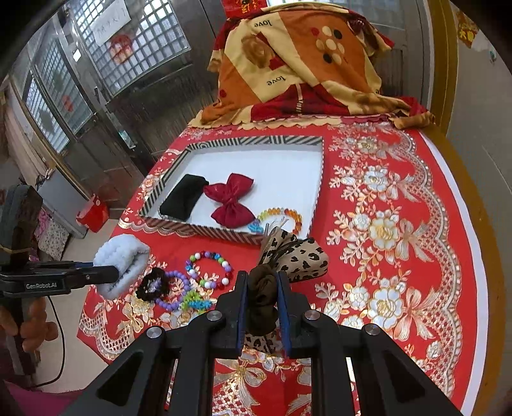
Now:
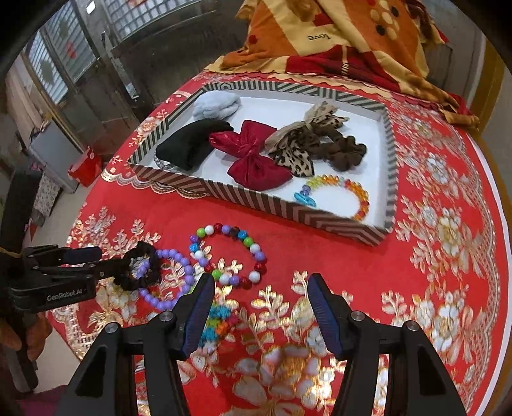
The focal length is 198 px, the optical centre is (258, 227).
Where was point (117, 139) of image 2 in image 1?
[120, 186]
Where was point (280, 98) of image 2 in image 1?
[244, 149]
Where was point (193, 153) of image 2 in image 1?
[183, 205]
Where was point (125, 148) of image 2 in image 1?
[134, 201]
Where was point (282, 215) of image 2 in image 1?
[240, 240]
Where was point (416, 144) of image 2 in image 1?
[356, 162]
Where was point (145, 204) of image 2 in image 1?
[155, 243]
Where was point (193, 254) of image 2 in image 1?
[188, 272]
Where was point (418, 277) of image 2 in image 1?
[349, 270]
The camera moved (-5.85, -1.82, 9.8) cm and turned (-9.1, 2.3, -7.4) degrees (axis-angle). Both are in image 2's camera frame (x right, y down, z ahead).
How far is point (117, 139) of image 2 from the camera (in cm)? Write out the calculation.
Same point in image 1: (120, 186)
Lens distortion: too large to triangulate
Estimated depth ≈ 122.9 cm
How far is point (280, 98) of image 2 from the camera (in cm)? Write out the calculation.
Same point in image 1: (244, 149)
Lens distortion: too large to triangulate
Estimated depth ≈ 28.8 cm
